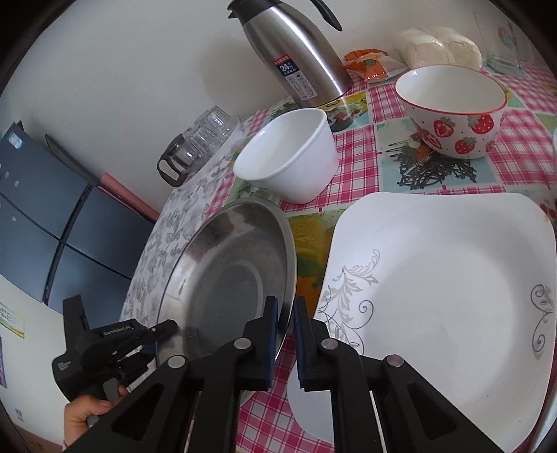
The square plate at pixel (453, 279) appears at a camera distance of 4.1 inches.
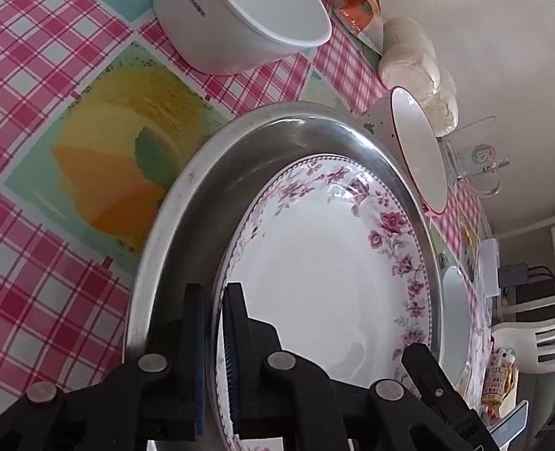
The strawberry bowl at pixel (417, 147) appears at a camera distance of 12.9 inches.
